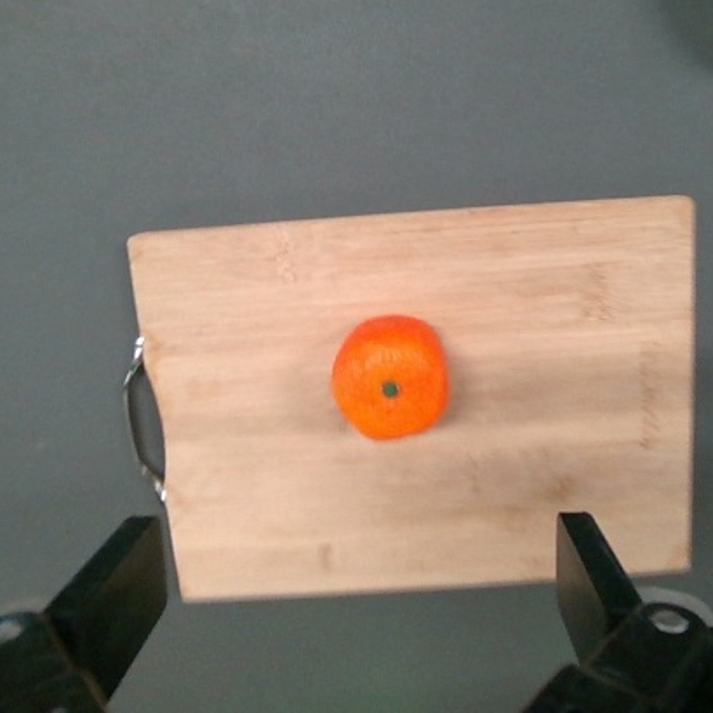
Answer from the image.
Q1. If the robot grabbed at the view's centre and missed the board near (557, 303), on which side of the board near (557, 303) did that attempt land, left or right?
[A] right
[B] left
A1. B

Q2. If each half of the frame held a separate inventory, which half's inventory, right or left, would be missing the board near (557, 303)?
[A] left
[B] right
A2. A

